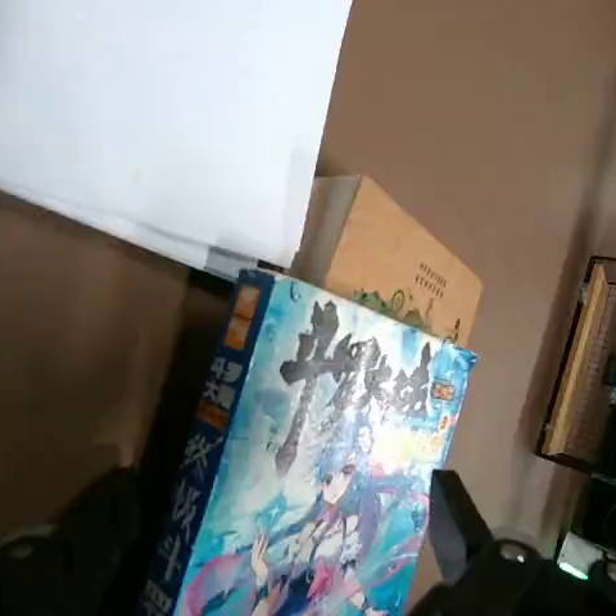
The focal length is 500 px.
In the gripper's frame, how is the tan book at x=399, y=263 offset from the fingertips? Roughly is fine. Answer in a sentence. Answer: It's 0.05 m right, 0.06 m up and 0.07 m forward.
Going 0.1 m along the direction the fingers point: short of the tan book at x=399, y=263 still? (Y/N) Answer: N
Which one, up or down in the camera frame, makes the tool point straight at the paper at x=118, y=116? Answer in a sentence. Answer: That's a move up.
